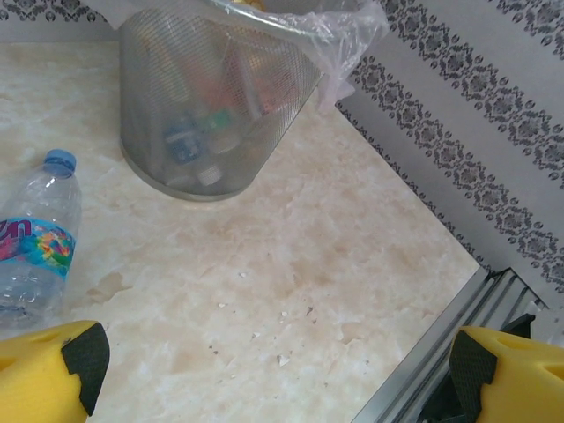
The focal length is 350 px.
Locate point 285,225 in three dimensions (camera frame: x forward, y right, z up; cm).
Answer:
(52.9, 1.5, -1.6)

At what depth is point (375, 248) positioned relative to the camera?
579 mm

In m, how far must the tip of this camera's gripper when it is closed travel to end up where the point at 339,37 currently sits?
0.270

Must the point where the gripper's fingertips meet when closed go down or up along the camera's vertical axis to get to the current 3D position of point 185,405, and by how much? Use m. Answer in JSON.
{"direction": "down", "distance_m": 0.157}

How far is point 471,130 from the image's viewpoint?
66.8 centimetres

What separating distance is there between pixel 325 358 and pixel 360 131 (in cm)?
58.5

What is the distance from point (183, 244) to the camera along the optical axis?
443 mm

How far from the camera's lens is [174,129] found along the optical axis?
379mm

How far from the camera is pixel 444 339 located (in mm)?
529

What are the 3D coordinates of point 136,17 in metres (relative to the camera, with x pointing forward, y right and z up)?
(0.305, -0.124, 0.175)

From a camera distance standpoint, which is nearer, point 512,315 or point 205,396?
point 205,396

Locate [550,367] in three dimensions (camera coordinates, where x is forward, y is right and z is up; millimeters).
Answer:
(69, 55, -31)

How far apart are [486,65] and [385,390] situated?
57.6cm

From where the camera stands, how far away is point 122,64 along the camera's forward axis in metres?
0.373

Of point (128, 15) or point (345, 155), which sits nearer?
point (128, 15)

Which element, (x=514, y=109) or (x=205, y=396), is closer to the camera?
(x=205, y=396)

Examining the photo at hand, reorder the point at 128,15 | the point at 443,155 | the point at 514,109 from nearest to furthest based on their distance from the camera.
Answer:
the point at 128,15
the point at 514,109
the point at 443,155

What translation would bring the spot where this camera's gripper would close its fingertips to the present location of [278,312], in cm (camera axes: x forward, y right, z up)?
(34.8, 0.2, -9.0)

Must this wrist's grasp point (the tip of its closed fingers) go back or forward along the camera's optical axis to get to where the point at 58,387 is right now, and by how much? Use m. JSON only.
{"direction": "back", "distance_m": 0.019}

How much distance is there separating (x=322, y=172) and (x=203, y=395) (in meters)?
0.417

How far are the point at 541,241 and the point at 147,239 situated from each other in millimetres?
690

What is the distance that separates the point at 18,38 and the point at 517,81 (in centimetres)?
81.2

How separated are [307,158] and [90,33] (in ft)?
1.404

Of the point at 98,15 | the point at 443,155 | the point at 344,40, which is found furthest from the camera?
the point at 443,155

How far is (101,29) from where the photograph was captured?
58.4cm

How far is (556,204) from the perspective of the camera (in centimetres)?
60.7

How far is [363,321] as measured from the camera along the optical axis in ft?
1.592
